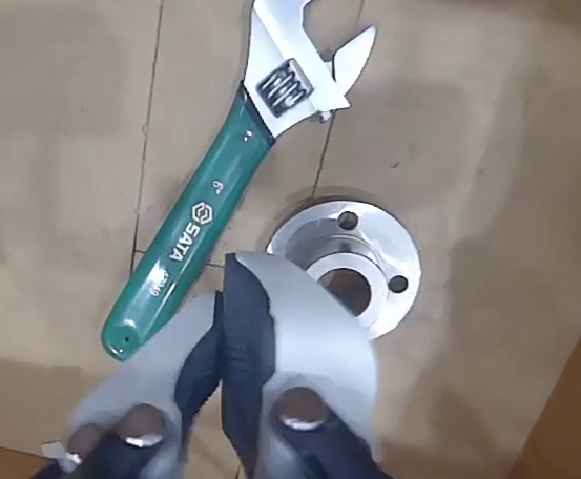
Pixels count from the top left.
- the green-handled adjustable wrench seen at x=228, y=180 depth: 17.6 cm
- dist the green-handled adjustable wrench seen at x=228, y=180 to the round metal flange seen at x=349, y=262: 5.0 cm
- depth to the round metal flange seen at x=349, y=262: 17.0 cm
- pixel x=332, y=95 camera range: 16.8 cm
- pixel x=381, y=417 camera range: 21.2 cm
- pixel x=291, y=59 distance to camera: 16.5 cm
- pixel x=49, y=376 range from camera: 20.6 cm
